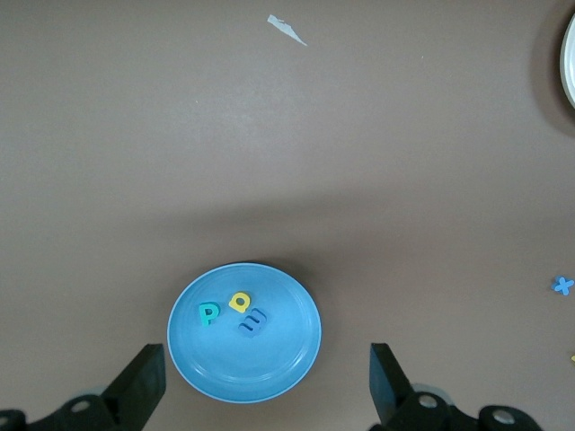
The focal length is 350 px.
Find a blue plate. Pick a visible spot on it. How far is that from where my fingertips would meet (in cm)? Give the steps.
Where the fingertips would meet: pixel (268, 350), depth ~ 16.4 cm
Blue plate: pixel (248, 356), depth ~ 47.5 cm
Forward = object depth - fingertip depth = 47.5 - 16.4 = 31.1 cm
Right of the fingertips ~ -4.7 cm
Down from the fingertips ~ 12.6 cm
Total distance = sqrt(forward**2 + right**2 + down**2) = sqrt(31.1**2 + (-4.7)**2 + 12.6**2) = 33.9 cm
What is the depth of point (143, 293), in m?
0.453
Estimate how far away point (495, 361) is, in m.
0.515
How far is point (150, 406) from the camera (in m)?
0.135
